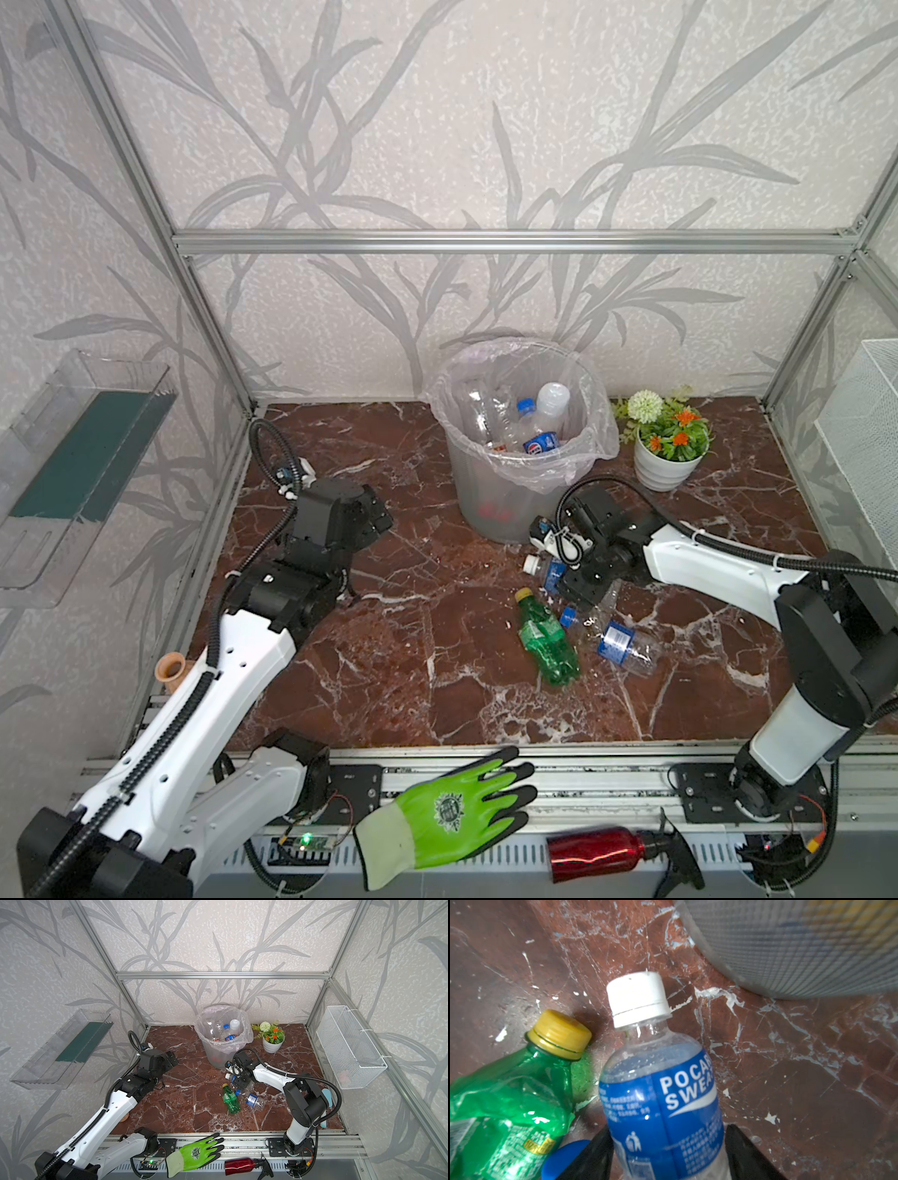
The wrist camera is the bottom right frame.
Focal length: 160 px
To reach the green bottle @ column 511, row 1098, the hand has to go left.
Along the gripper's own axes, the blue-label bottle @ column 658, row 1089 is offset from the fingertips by 3mm left, 40mm up and 10mm back.
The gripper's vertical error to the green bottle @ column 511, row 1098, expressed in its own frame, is 23mm up.
